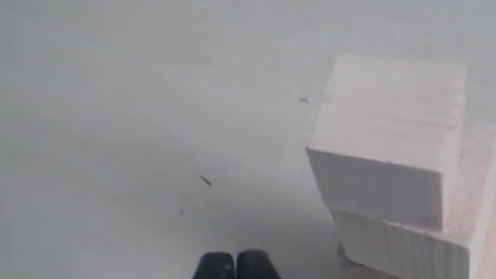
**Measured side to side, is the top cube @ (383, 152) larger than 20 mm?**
Yes

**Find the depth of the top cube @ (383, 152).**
6.6 in

